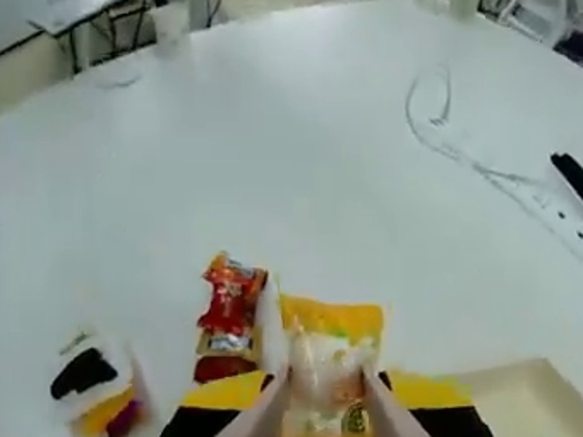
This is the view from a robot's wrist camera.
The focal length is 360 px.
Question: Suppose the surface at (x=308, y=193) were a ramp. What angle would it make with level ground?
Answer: About 0 deg.

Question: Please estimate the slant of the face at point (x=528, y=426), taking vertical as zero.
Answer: About 88 deg.

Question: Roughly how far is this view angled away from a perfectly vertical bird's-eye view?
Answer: About 40 deg.

